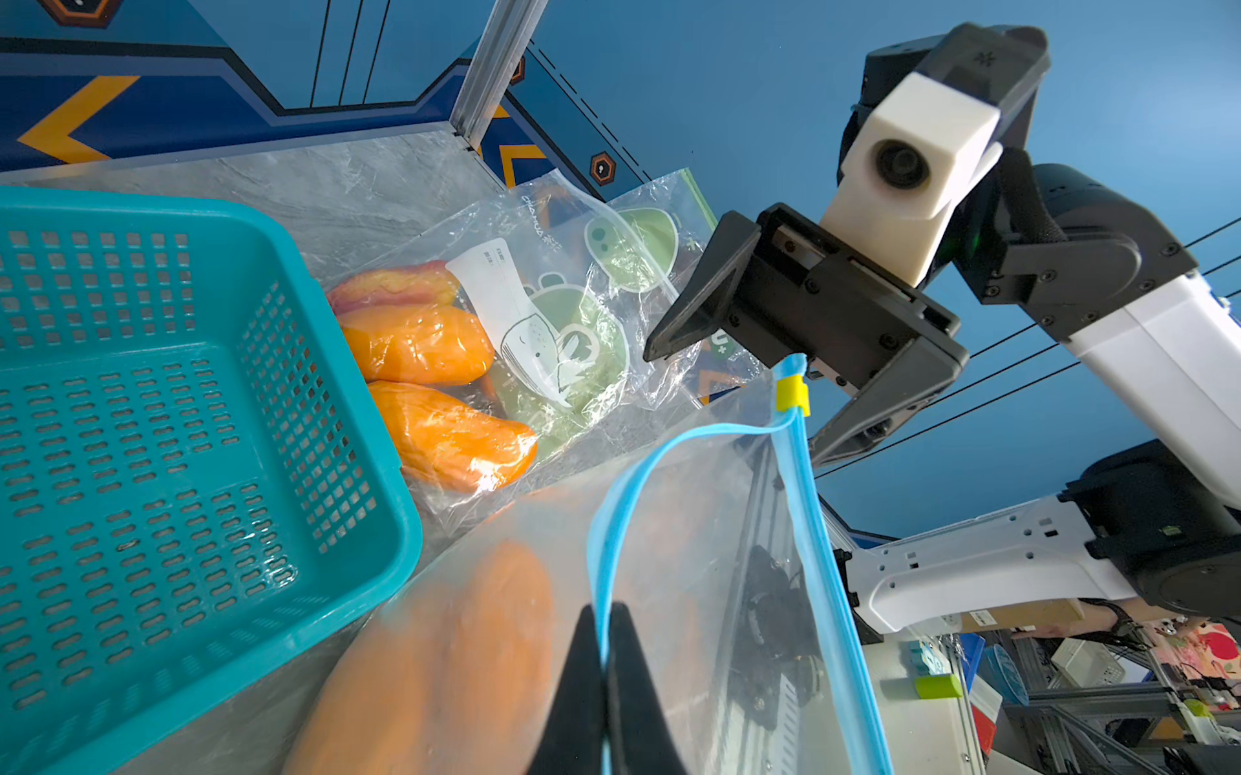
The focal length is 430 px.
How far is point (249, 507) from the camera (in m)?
0.30
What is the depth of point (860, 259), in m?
0.21
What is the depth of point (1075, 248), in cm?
21.0
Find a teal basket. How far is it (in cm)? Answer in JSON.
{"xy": [209, 515], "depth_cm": 28.5}
